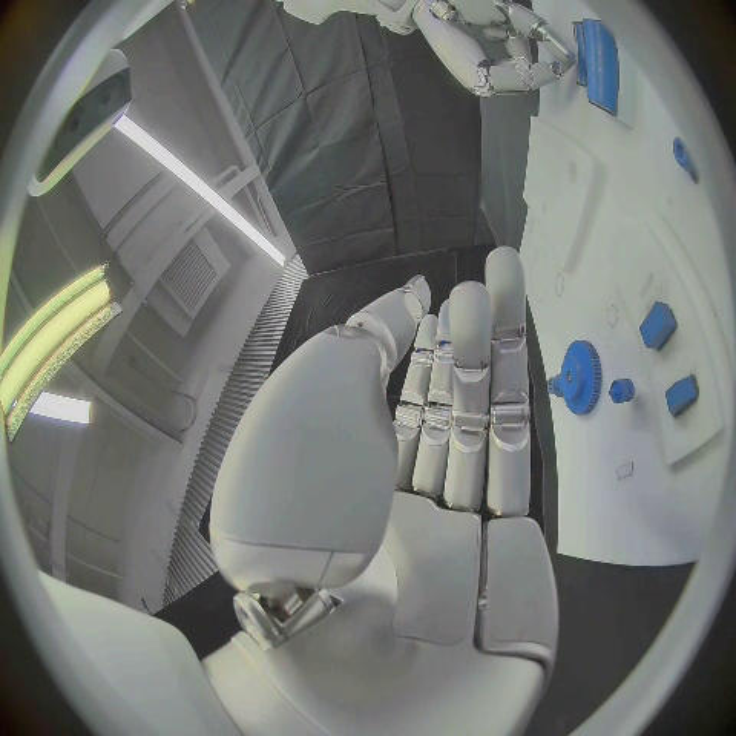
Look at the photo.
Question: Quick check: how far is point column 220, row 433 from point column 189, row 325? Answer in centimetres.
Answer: 87.7 cm.

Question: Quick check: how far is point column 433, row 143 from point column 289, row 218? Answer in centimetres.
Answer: 90.4 cm.

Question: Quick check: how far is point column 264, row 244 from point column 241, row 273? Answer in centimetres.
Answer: 39.0 cm.

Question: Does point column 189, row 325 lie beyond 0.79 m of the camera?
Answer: Yes.

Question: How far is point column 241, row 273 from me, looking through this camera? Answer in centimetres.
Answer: 168.4 cm.

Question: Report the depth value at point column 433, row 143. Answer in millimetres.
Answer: 750 mm.

